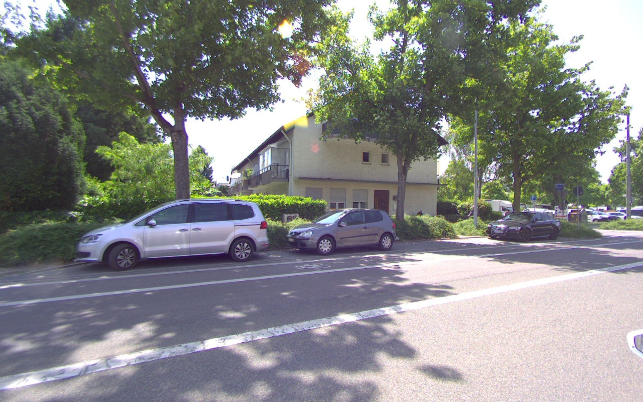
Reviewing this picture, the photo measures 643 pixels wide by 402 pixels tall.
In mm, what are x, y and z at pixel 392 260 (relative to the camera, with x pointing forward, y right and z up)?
(9290, 1926, -1534)

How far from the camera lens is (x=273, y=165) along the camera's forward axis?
23.1m

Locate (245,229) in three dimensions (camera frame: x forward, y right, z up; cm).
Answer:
(930, -222, -71)

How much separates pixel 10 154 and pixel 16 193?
1331 millimetres

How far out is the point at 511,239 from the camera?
1600 cm

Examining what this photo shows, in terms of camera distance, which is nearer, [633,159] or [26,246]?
[26,246]

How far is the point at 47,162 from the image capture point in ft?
40.2

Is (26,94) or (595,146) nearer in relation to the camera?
(26,94)

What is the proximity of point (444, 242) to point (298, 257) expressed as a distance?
726 cm

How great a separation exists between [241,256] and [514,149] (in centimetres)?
1950

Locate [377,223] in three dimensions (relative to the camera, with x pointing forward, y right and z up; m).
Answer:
(11.94, 1.96, -0.70)

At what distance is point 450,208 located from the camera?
26676 millimetres

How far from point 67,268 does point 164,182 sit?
8126 millimetres

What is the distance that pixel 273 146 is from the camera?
26273mm

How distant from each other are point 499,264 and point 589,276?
6.12 feet

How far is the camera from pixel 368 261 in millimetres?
8998

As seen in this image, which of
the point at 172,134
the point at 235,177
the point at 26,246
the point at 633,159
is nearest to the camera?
the point at 26,246

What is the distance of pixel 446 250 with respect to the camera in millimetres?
11545

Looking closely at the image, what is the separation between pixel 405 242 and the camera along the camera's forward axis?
14005mm

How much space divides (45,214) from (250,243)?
853 centimetres

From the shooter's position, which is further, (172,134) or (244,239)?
(172,134)

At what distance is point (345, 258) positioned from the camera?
9417 mm

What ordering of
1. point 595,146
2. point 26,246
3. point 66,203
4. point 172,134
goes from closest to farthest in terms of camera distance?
point 26,246 → point 172,134 → point 66,203 → point 595,146
